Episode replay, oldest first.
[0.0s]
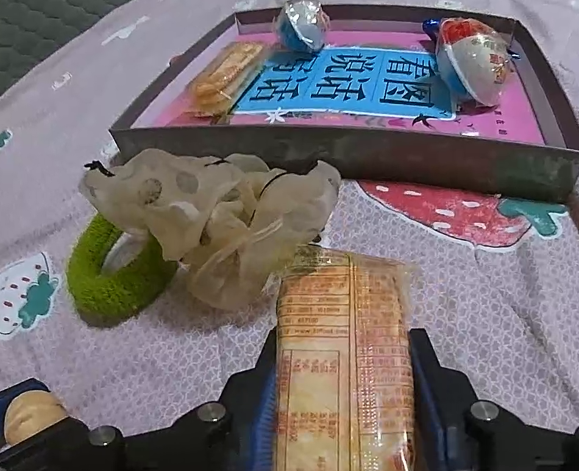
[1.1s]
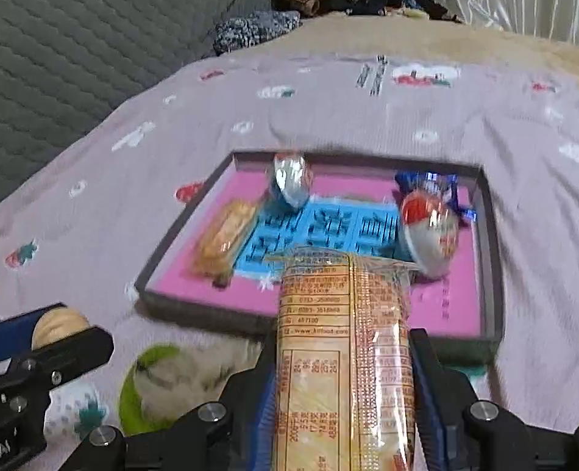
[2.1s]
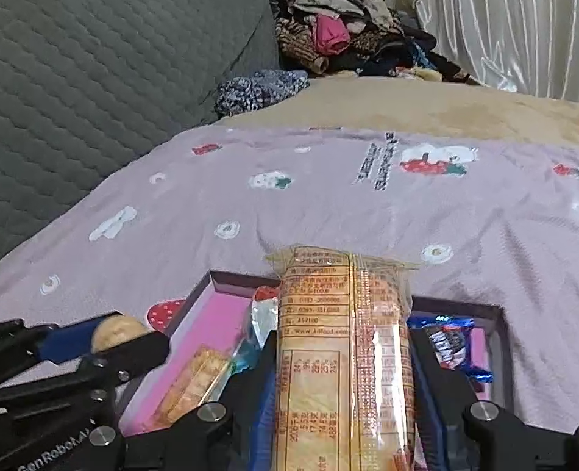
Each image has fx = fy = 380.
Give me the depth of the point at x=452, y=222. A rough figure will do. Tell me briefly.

Somewhere near 0.45m.

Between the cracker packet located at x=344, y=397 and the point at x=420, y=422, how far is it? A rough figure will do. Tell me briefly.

Around 0.02m.

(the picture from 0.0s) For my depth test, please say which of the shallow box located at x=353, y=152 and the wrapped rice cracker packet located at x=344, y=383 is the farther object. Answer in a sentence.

My answer is the shallow box.

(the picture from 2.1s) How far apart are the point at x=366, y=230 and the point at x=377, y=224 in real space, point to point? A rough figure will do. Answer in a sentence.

I'd say 0.02m.

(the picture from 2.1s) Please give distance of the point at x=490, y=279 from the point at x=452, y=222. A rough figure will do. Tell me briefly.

Around 0.12m.

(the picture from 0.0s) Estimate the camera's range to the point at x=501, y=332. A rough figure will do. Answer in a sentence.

It's 0.12m away.

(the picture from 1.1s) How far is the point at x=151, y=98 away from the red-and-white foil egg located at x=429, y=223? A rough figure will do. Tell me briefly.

Looks like 0.68m.

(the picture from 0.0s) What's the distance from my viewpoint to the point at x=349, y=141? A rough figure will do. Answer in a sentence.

It's 0.19m away.

